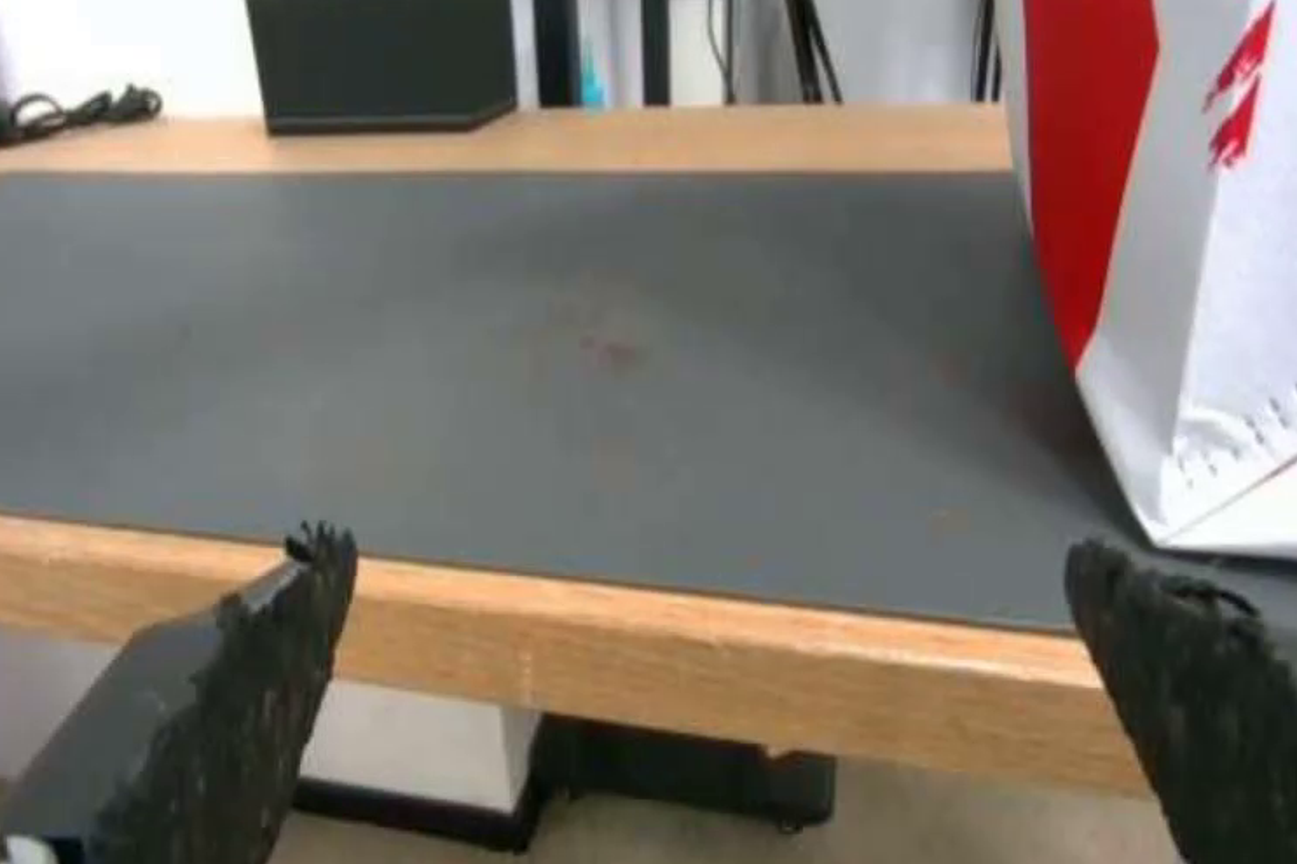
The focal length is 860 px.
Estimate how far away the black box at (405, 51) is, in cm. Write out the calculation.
True size ~ 22.4 cm
Endpoints: (257, 62), (513, 44)
Size in pixels = sqrt((513 - 257)**2 + (62 - 44)**2) = 257 px
Depth = focal length * true size / size in pixels = 860 * 22.4 / 257 = 75.0 cm
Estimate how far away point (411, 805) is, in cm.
124.0
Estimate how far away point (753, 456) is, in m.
0.268
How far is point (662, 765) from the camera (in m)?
1.249
